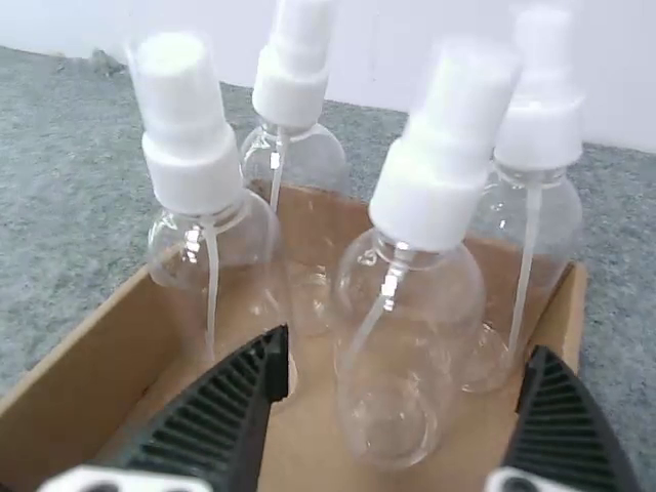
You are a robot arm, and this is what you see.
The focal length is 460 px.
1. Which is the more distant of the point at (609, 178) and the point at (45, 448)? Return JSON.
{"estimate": "point at (609, 178)"}
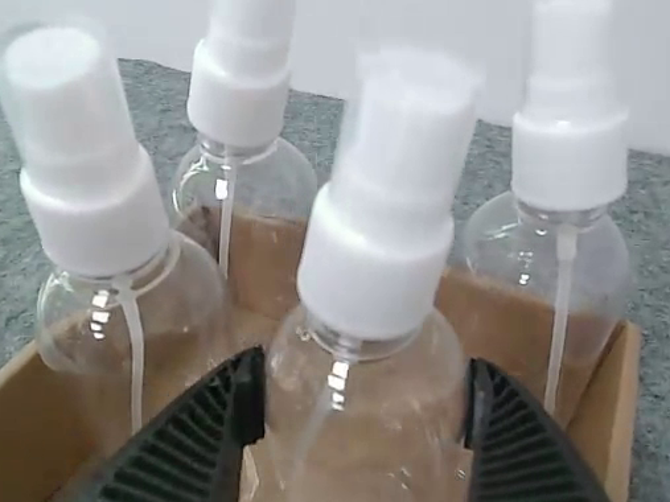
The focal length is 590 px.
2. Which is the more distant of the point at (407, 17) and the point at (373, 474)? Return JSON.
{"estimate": "point at (407, 17)"}
